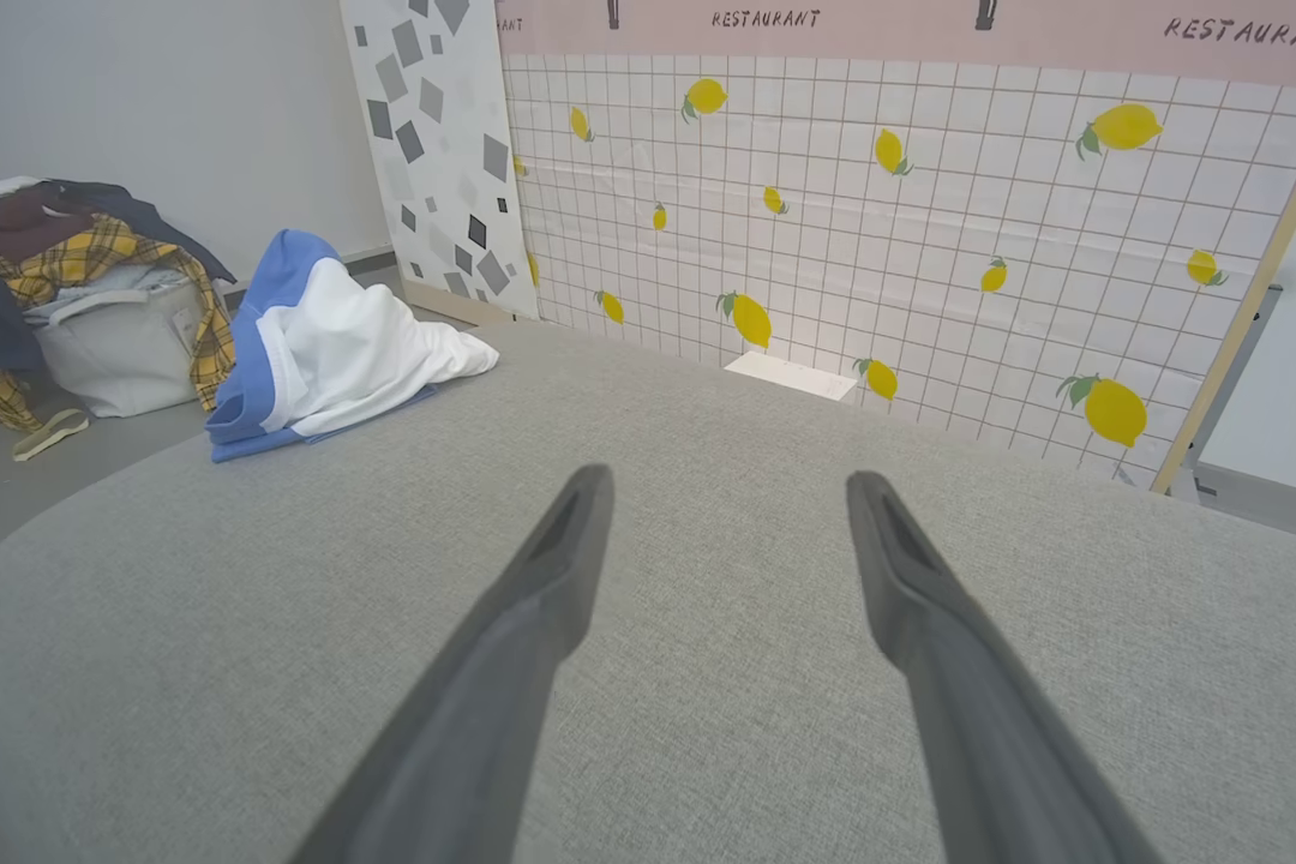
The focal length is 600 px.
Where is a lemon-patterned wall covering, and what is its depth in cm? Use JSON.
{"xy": [961, 220], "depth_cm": 82.3}
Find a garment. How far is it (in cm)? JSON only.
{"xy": [337, 352], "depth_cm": 43.1}
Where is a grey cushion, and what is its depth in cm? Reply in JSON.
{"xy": [198, 628], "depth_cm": 30.0}
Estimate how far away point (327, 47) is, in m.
1.597
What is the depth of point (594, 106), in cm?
105.8
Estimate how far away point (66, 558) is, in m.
0.349
